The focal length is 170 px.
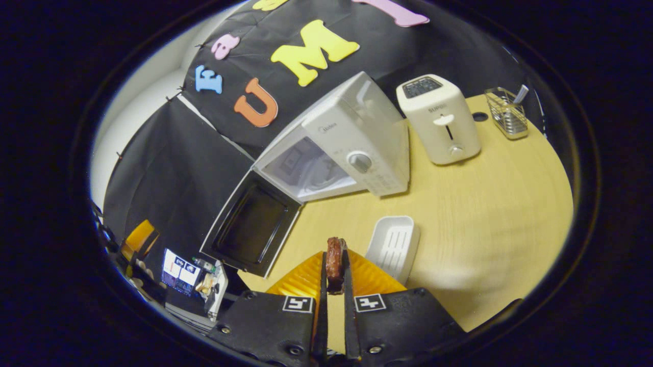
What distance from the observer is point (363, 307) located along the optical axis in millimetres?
56

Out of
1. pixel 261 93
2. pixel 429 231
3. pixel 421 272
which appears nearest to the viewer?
pixel 421 272

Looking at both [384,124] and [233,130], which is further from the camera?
[233,130]

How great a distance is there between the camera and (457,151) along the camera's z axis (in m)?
0.240

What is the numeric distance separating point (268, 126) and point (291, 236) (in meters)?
0.695

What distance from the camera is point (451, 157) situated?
26.1cm

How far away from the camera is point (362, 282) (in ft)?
0.281

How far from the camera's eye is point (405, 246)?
24.1cm

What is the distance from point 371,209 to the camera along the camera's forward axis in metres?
0.379

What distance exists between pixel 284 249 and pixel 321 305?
505 millimetres

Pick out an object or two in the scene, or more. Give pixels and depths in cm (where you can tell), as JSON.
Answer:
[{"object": "wire holder", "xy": [506, 112]}, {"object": "white ribbed dish", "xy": [392, 245], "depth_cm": 26.4}, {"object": "microwave oven", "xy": [356, 142], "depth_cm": 25.3}, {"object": "white toaster", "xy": [440, 118], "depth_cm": 20.9}]

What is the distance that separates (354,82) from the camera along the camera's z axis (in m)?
0.269

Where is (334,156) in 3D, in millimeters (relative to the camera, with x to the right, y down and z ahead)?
(9, -64, 294)

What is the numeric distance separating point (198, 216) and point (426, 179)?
1501mm

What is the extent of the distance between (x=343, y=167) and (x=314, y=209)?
0.942 feet

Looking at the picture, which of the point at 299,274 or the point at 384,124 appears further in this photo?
the point at 384,124

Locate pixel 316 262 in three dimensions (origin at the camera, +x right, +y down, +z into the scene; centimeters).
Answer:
(-1.0, 6.8, 11.6)

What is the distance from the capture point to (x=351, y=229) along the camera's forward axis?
0.381m
